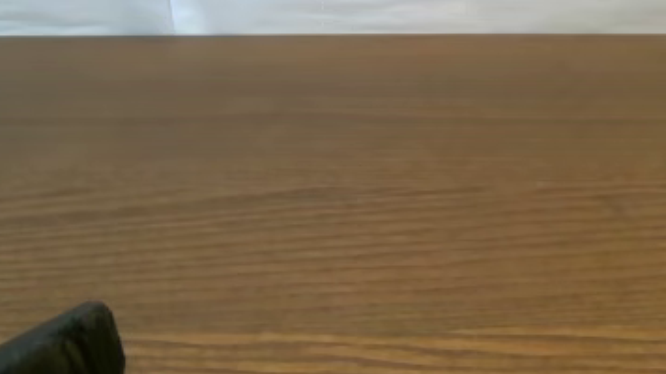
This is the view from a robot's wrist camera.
The distance from the camera to the surface at (x=648, y=174) is 40.3 centimetres.
The distance from the camera to the surface at (x=72, y=49) is 63.9 centimetres.
The distance from the camera to the surface at (x=307, y=174) is 43.5 centimetres.
The distance from the camera to the surface at (x=586, y=352) is 29.4 centimetres.
The distance from the camera to the surface at (x=418, y=186) is 41.5 centimetres.
The distance from the camera to the surface at (x=410, y=215) is 39.0 centimetres.
The picture puts the surface at (x=492, y=49) at a depth of 58.3 centimetres.
The vector from the surface at (x=648, y=174) to the surface at (x=418, y=186) has a length of 16.2 centimetres.
